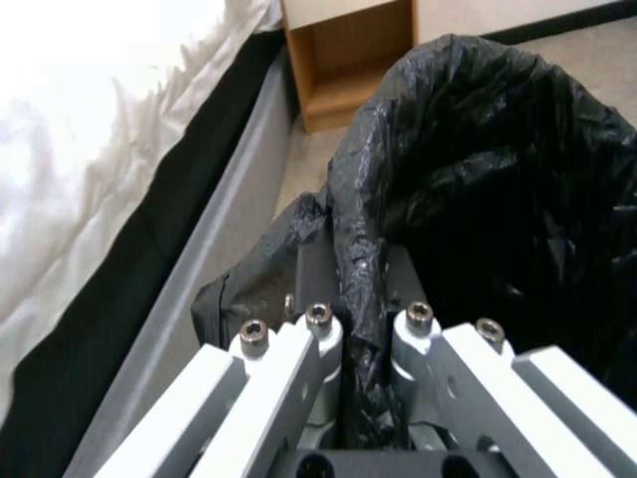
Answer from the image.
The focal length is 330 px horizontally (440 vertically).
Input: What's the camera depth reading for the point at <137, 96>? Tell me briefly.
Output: 0.448 meters, roughly.
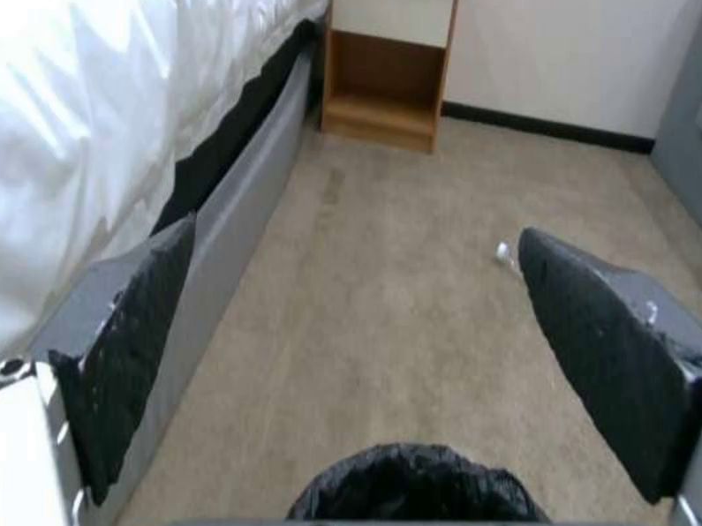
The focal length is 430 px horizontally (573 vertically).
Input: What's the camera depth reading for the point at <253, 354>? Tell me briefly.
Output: 0.820 meters, roughly.
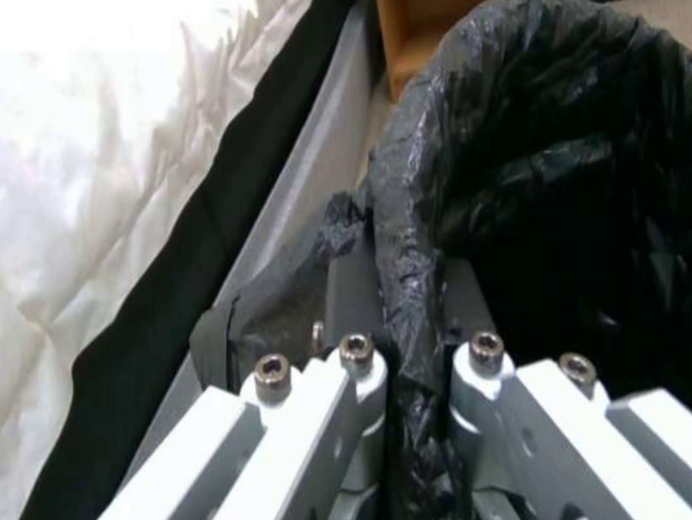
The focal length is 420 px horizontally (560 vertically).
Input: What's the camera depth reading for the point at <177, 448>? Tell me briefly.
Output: 0.075 meters, roughly.
